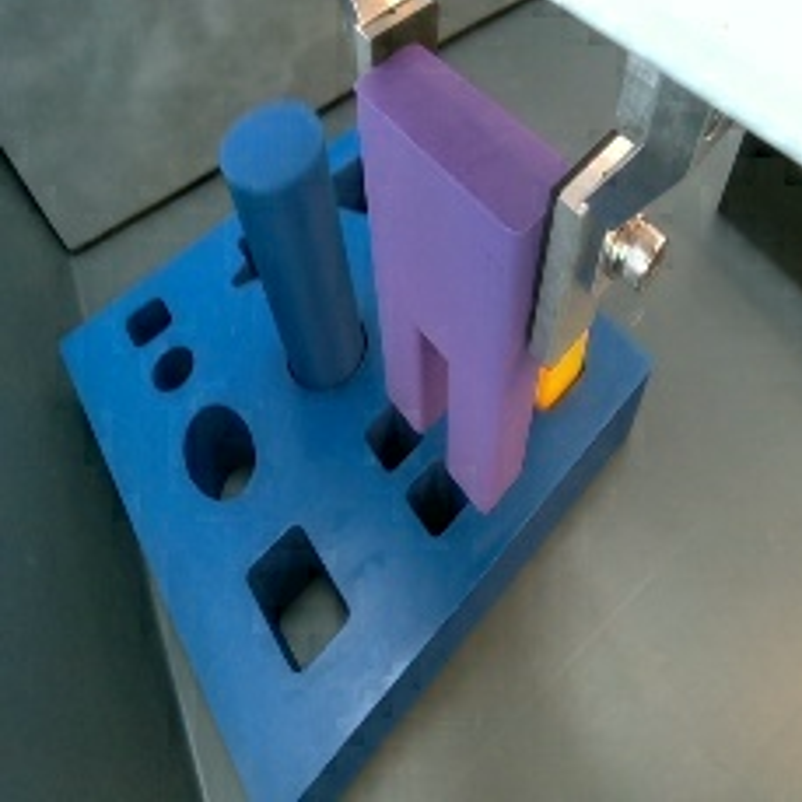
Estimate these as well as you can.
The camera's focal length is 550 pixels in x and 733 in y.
(1) Tell me how wide the tall blue cylinder is.
Solution: about 0.037 meters
(2) Camera-to-tall blue cylinder range?
Solution: about 0.205 meters
